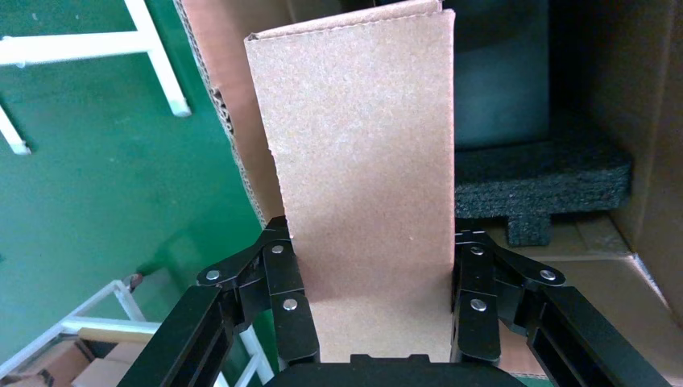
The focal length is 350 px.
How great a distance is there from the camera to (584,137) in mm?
344

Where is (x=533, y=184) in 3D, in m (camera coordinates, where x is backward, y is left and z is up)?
(-0.311, -0.171, 0.012)

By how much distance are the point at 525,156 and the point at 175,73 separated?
1.224 meters

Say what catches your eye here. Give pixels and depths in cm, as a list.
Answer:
- small box (363, 154): 11.2 cm

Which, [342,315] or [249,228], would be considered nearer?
[342,315]

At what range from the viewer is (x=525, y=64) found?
1.184 feet

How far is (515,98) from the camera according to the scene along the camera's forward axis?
0.378 m

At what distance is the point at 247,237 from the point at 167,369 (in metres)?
1.545

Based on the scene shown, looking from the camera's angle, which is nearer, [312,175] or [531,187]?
[312,175]

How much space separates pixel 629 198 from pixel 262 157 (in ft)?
1.020

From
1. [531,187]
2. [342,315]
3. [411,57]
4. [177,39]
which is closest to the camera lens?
[411,57]

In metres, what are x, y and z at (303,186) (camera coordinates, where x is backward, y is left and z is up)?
(-0.119, 0.013, 0.004)

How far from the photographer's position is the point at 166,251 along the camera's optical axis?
1797 mm

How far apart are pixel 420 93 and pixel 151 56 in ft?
4.457

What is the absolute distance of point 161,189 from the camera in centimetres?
156.0

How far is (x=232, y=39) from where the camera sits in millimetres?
226

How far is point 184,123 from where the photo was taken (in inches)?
52.28

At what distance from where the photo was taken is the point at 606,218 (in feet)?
1.152
